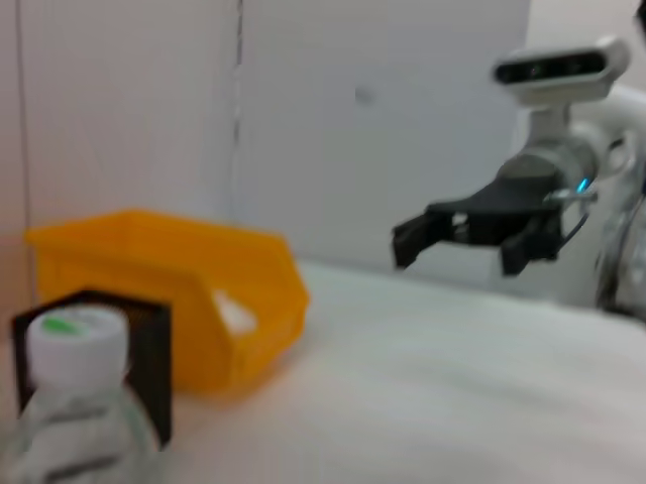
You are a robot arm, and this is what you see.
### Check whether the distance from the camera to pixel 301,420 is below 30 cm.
no

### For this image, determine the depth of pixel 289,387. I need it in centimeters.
It's 54.2 cm away.

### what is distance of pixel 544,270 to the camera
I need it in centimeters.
It's about 245.1 cm away.

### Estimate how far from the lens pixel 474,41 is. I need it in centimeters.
It's about 79.9 cm away.

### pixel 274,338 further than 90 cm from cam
no

